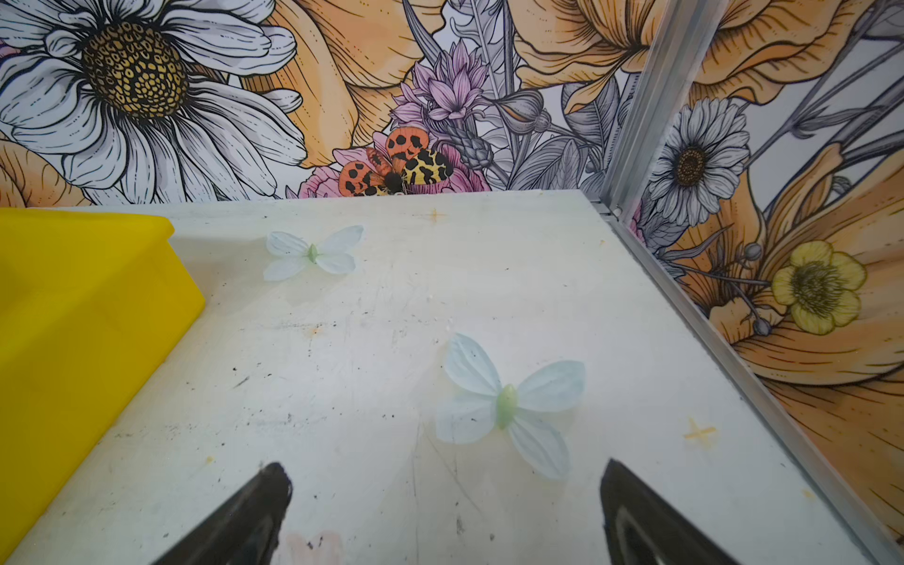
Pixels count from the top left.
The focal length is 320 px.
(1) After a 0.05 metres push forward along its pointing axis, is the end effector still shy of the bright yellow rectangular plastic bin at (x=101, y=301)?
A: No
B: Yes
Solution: B
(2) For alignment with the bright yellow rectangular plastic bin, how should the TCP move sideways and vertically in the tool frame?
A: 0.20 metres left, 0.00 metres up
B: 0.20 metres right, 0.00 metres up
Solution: A
